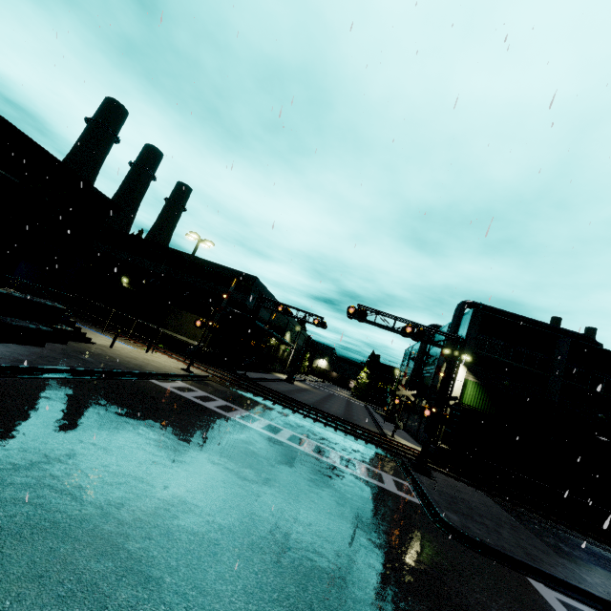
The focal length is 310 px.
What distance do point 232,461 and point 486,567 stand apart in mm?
8604

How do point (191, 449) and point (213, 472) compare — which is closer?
point (213, 472)

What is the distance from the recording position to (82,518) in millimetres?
5211

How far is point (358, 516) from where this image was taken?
9.63 metres

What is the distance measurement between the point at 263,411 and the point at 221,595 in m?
15.3

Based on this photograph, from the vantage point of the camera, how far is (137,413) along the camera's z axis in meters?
11.0

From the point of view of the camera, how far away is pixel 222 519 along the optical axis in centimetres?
671

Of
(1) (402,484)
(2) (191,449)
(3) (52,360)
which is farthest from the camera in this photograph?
(1) (402,484)

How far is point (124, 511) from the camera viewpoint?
5789 mm

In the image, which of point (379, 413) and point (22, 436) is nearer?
point (22, 436)

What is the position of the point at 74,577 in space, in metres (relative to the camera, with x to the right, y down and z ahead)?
(-3.14, 3.70, 4.16)

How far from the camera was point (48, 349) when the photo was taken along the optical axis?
44.8 feet

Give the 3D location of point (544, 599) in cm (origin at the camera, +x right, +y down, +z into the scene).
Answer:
(698, 857, 892)

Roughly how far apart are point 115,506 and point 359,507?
25.2 ft

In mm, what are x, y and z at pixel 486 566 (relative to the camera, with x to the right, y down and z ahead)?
(5677, 8193, 9586)

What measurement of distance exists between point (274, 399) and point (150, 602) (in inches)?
855

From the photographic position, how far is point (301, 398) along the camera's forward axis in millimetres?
35531

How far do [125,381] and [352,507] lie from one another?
11.4 meters

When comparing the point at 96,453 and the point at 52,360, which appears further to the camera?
the point at 52,360

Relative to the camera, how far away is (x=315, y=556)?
671 cm

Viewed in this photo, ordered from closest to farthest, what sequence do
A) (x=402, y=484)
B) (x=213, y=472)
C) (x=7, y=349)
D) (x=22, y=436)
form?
1. (x=22, y=436)
2. (x=213, y=472)
3. (x=7, y=349)
4. (x=402, y=484)

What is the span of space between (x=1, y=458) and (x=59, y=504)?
5.80 ft

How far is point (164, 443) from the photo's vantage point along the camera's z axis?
941 centimetres
